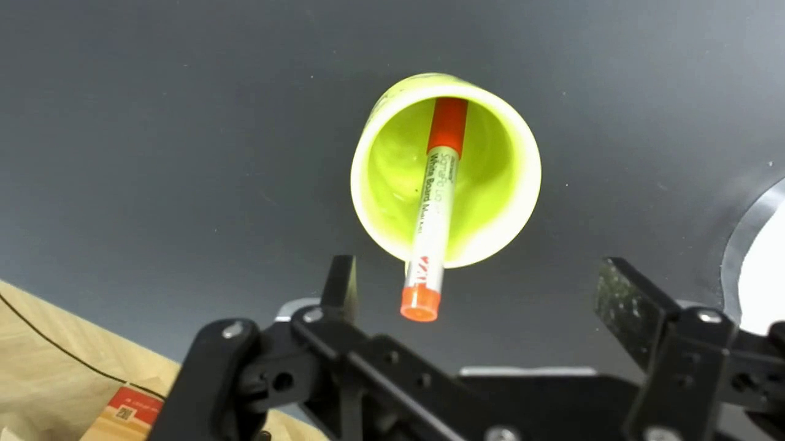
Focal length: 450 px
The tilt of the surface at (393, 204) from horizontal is 89°.
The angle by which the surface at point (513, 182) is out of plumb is 3°.
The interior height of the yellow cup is 3 inches.
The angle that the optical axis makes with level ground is 67°.
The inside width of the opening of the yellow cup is 3 inches.
